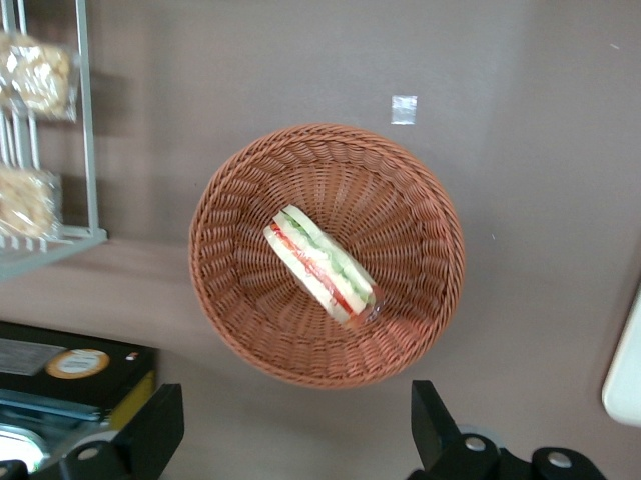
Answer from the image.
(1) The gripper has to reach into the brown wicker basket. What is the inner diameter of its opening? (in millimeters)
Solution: 273
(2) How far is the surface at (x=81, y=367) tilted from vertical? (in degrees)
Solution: 1
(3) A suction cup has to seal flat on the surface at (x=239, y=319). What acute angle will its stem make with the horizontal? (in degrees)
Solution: 28
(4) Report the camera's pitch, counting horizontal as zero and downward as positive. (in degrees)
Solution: 76
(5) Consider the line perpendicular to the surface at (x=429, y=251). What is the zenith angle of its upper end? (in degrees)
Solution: 62
